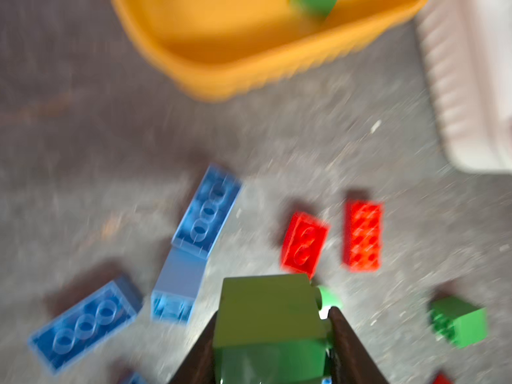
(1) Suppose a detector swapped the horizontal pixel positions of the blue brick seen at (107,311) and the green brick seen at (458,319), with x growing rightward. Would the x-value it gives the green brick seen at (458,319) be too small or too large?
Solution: too small
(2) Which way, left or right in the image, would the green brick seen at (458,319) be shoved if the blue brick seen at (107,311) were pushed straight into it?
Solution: right
